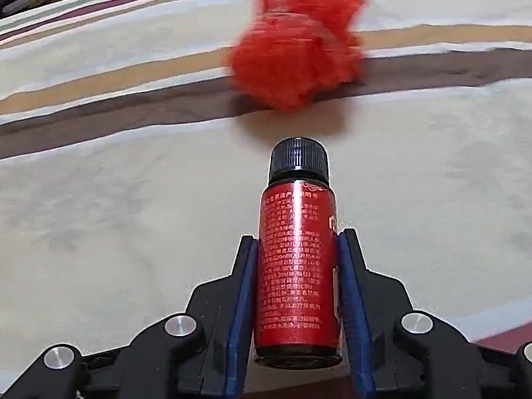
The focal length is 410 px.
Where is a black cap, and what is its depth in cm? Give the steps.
Pixel: (297, 158)
Edge pixels: (271, 160), (327, 161)
Apparent size = sqrt((327 - 271)^2 + (161 - 160)^2) = 56 px
Physical size ≈ 1.8 cm
Distance = focal length * physical size / apparent size = 410 * 1.8 / 56 = 13.2 cm
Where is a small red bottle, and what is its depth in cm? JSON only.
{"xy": [297, 325], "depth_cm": 9.1}
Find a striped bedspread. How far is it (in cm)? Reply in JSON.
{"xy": [43, 178], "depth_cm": 16.6}
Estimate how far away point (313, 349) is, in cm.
8.9
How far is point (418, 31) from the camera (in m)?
0.23
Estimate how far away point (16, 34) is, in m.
0.27
